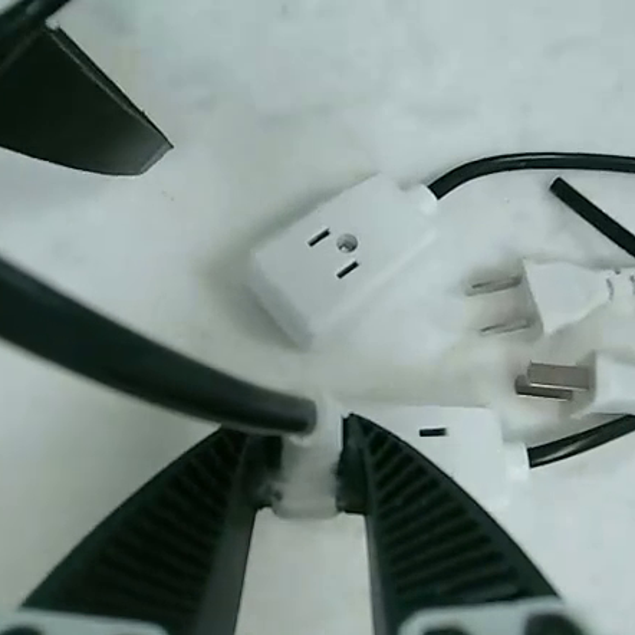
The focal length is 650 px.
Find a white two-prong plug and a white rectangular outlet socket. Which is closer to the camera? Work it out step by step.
White two-prong plug: pixel (303, 490), depth ≈ 12.3 cm
White rectangular outlet socket: pixel (339, 259), depth ≈ 17.3 cm
Compare the depths: 12.3 < 17.3
Closer to the camera: white two-prong plug
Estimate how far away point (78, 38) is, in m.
0.225
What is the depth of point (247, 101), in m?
0.221
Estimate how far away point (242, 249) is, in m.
0.201
